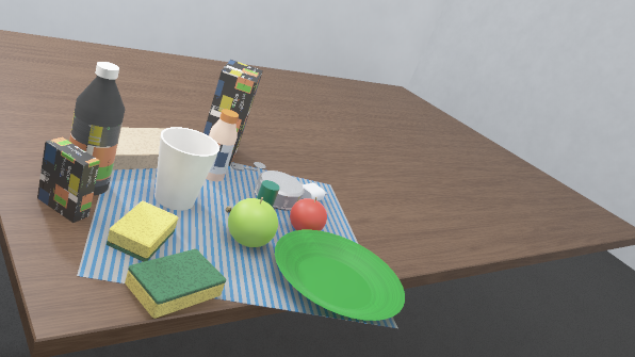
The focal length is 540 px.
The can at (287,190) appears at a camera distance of 92.8 cm.
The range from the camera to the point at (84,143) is 72.0 cm.
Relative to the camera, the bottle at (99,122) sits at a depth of 70.9 cm.
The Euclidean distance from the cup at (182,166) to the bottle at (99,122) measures 13.1 cm.
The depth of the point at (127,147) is 86.7 cm.
